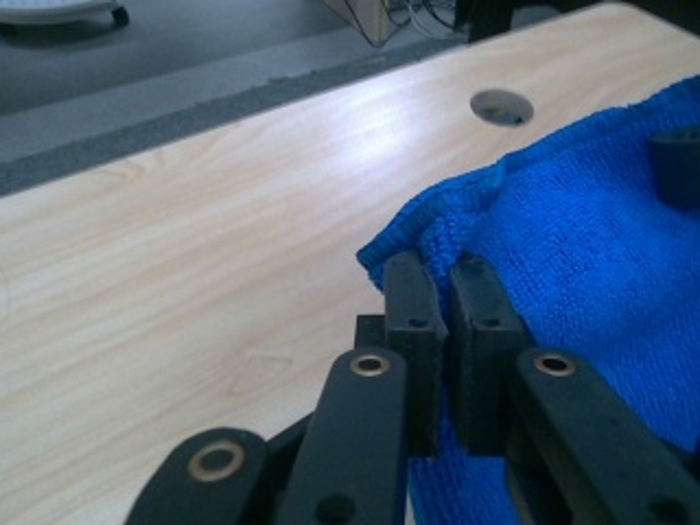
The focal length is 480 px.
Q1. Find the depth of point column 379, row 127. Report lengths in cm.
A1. 33.9 cm

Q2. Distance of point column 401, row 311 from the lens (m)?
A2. 0.083 m

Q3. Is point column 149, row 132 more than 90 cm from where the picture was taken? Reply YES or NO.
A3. YES

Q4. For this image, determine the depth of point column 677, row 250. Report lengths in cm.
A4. 12.8 cm

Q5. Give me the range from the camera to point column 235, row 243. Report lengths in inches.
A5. 10.8 in

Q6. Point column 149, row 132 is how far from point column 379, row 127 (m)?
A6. 1.092 m

